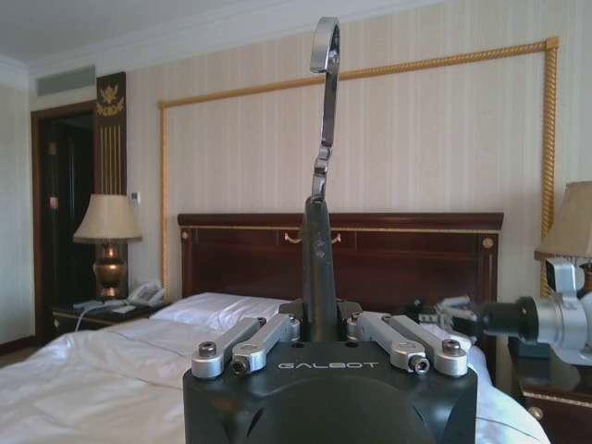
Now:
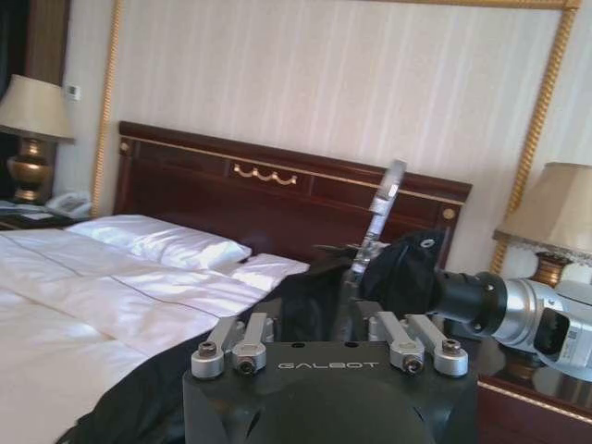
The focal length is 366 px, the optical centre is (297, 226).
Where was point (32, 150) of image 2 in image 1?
[110, 253]
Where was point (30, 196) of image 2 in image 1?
[112, 292]
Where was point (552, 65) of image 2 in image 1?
[549, 97]
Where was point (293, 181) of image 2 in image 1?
[339, 239]
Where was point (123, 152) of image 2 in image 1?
[184, 240]
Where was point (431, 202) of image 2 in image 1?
[469, 235]
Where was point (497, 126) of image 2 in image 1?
[512, 157]
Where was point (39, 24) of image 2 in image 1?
[103, 149]
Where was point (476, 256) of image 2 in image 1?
[524, 278]
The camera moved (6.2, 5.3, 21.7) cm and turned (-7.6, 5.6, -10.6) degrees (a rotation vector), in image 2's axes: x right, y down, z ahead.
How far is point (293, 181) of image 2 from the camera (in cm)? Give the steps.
In image 1: (339, 239)
Lens distortion: small
Without the rotation = (339, 239) rotated by (7.6, -5.6, 10.6) degrees = (305, 195)
Shift in y = 195 − 181 = 14 px
Pixels from centre = 195 − 226 = -31 px
Depth = (focal length × move down − pixels from centre × move ahead) / shift = (366 × 5.3 − (-31) × 21.7) / 14 = (1939.8 − (-672.7)) / 14 = 2612.5 / 14 = 186.6 cm
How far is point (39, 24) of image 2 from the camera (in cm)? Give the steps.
In image 1: (103, 149)
Lens distortion: small
Without the rotation = (103, 149) rotated by (7.6, -5.6, 10.6) degrees = (69, 48)
Shift in x = 69 − 39 = 30 px
Pixels from centre = 69 − 297 = -228 px
Depth = (focal length × move right − pixels from centre × move ahead) / shift = (366 × 6.2 − (-228) × 21.7) / 30 = (2269.2 − (-4947.6)) / 30 = 7216.8 / 30 = 240.6 cm
